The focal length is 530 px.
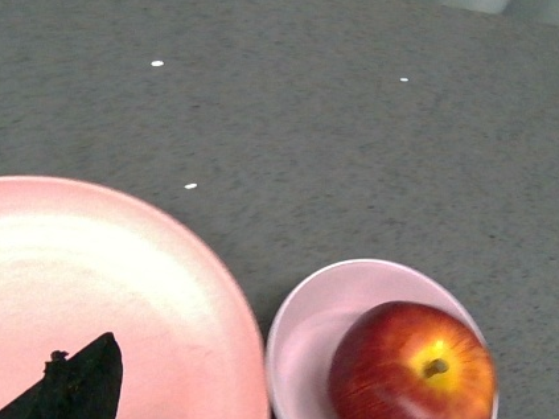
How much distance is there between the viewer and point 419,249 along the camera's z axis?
363mm

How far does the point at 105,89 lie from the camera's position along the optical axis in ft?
1.229

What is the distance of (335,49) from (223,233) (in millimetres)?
224

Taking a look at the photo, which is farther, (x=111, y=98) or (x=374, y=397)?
(x=111, y=98)

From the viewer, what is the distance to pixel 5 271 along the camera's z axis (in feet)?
0.893

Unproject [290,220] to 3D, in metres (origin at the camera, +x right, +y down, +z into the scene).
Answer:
(0.007, 0.007, 0.349)

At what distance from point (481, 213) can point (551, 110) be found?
0.179 meters

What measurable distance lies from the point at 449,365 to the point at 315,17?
0.357 meters

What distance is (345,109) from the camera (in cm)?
43.0

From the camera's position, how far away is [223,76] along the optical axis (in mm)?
415

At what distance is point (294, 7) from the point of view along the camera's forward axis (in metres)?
0.491

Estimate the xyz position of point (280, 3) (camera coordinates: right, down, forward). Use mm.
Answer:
(1, -183, 489)

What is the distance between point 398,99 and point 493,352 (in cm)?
22.6

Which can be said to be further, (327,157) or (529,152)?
(529,152)

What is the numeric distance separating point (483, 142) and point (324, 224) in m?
0.184

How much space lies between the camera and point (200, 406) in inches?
10.10

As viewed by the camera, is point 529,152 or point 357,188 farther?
point 529,152

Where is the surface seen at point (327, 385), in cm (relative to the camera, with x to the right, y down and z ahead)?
(2.3, 8.6, 25.2)

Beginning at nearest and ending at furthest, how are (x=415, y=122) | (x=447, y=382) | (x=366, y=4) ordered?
(x=447, y=382) → (x=415, y=122) → (x=366, y=4)

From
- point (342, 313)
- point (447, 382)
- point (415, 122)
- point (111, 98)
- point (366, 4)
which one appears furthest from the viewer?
point (366, 4)

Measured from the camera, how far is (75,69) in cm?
37.9

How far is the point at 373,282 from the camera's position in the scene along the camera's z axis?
29.6 centimetres

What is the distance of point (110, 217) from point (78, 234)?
1.9 cm
